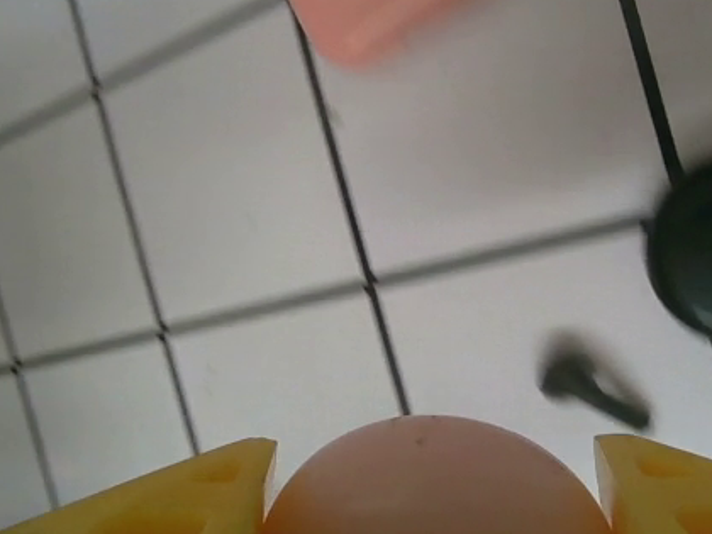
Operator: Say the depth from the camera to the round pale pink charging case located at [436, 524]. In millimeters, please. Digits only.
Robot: 90
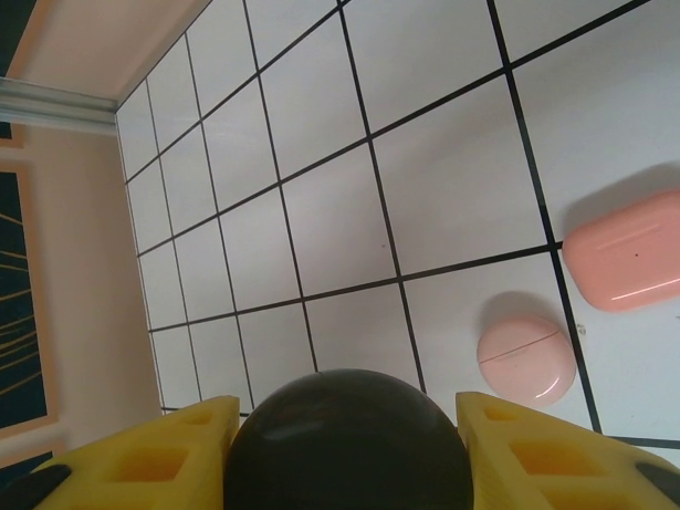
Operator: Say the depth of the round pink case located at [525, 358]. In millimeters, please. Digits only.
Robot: 224
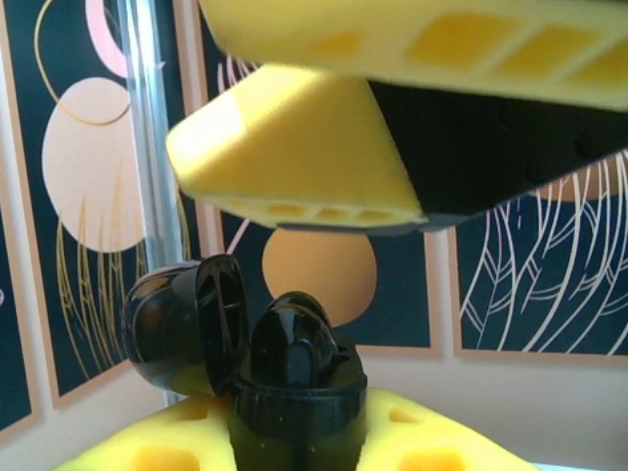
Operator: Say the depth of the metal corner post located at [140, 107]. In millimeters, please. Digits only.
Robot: 803
